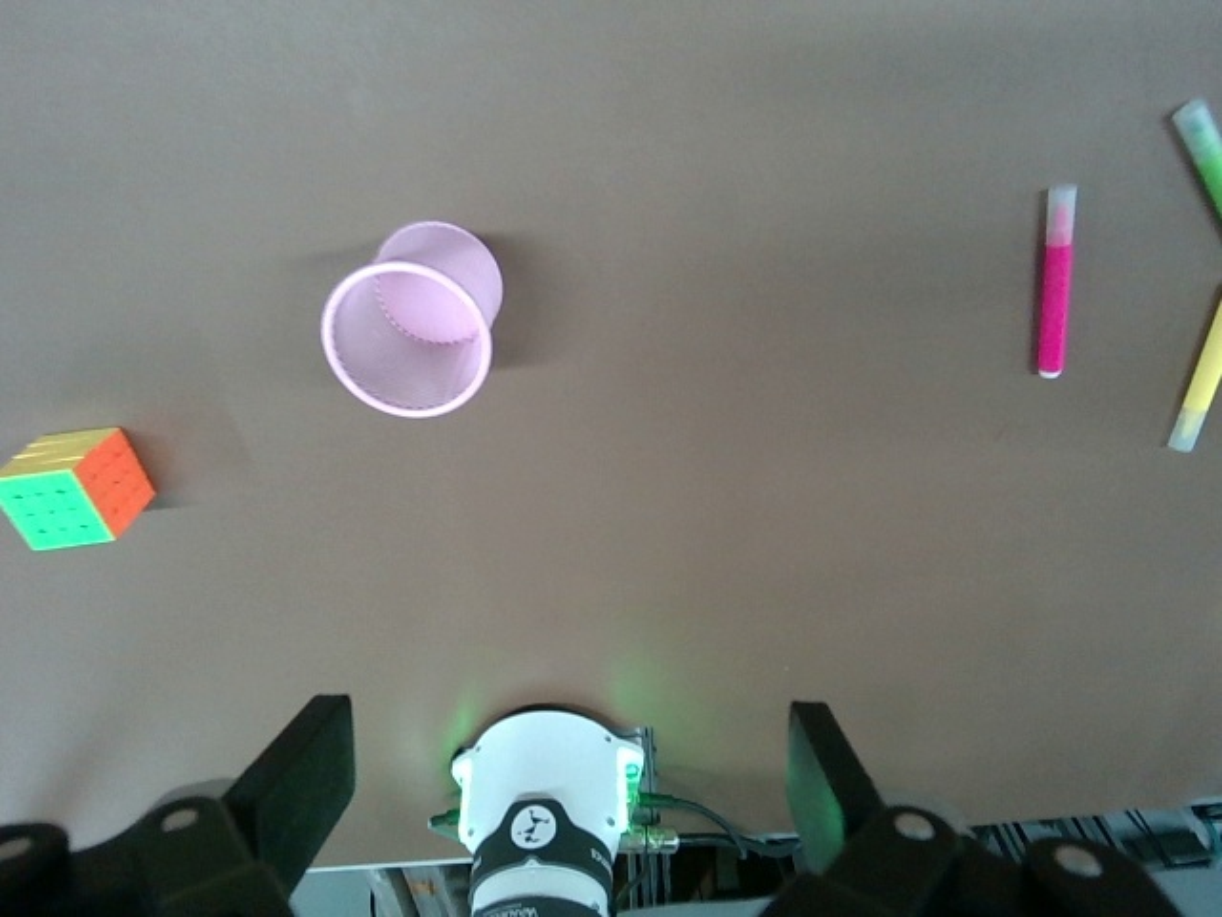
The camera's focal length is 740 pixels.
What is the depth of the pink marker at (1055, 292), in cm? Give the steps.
True size ≈ 13.0 cm
Edges: (1050, 377), (1062, 187)
Size in the image = √((1062 − 1050)² + (377 − 187)²) = 190 px
Depth = focal length × true size ÷ size in the image = 740 × 13.0 ÷ 190 = 50.6 cm
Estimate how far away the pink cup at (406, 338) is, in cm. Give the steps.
True size ≈ 12.4 cm
Edges: (349, 391), (494, 258)
Size in the image = √((494 − 349)² + (391 − 258)²) = 197 px
Depth = focal length × true size ÷ size in the image = 740 × 12.4 ÷ 197 = 46.6 cm
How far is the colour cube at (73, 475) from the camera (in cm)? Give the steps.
True size ≈ 8.3 cm
Edges: (68, 432), (83, 545)
Size in the image = √((83 − 68)² + (545 − 432)²) = 114 px
Depth = focal length × true size ÷ size in the image = 740 × 8.3 ÷ 114 = 53.9 cm
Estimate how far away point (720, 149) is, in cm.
44.5
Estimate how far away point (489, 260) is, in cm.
46.5
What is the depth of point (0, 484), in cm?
48.7
